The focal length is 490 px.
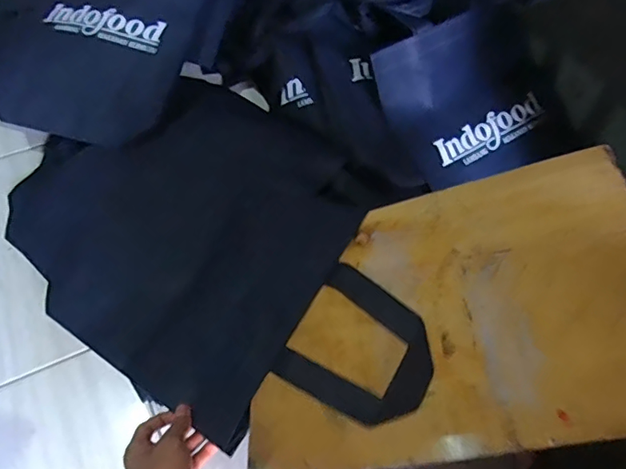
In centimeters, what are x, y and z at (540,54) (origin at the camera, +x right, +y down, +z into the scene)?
(37.0, -29.2, 80.2)

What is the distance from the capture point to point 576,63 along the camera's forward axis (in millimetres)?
783

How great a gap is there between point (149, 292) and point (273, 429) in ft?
0.796

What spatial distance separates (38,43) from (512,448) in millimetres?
904

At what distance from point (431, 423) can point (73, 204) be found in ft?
1.958

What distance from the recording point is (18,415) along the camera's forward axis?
0.645 metres

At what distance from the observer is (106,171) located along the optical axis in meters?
0.745

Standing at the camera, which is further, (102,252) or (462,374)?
(102,252)

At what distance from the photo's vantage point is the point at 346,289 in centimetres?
51.8

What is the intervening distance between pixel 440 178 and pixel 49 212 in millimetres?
595

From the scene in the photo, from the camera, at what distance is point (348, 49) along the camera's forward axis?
0.802m

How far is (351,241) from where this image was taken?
0.551 metres

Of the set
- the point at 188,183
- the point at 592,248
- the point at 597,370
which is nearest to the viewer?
the point at 597,370

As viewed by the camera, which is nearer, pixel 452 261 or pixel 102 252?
pixel 452 261

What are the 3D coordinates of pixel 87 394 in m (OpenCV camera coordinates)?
(-0.303, 0.215, 0.660)

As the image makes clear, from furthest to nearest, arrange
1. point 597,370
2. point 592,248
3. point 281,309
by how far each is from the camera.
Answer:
point 281,309
point 592,248
point 597,370

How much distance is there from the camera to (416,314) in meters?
0.473

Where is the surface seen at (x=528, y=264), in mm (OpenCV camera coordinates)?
(209, 29, 471)

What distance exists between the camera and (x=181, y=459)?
0.446 meters

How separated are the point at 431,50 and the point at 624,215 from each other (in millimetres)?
397

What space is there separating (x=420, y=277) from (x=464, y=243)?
0.060 metres

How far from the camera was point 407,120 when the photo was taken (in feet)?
2.468

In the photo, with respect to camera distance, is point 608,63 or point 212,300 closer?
point 212,300
